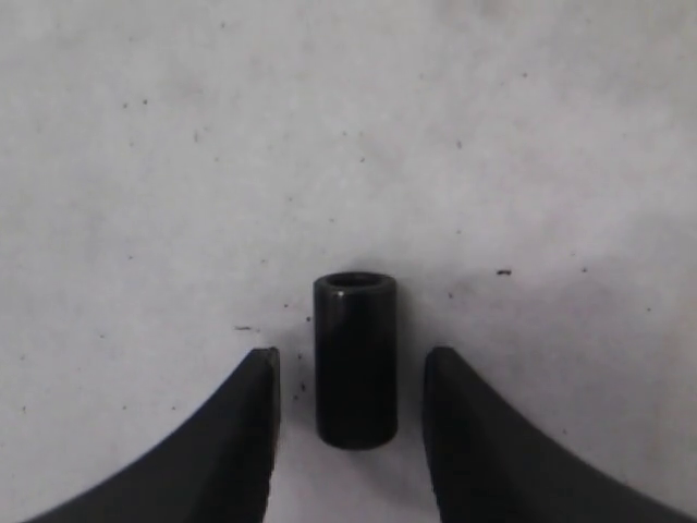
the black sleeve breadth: 0.017 m
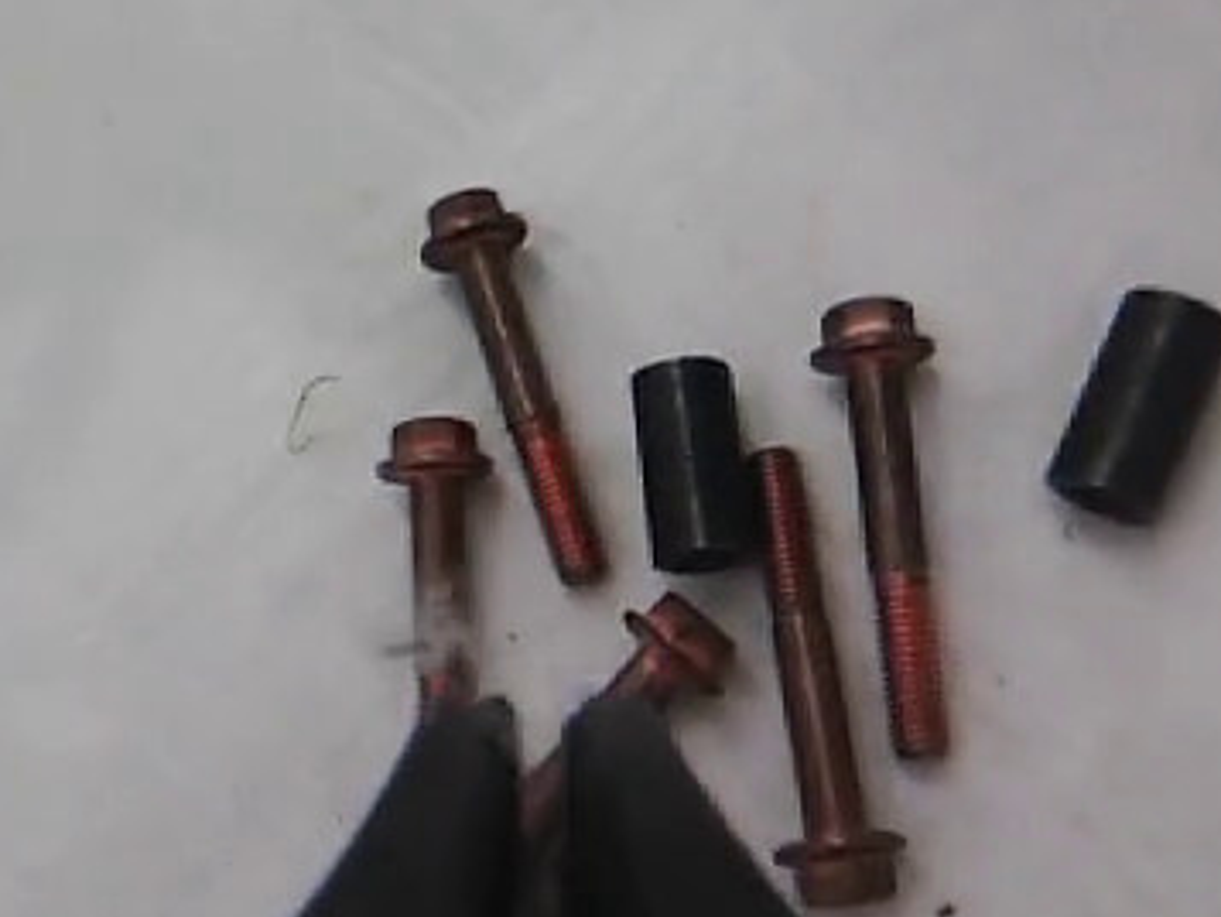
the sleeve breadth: 0.018 m
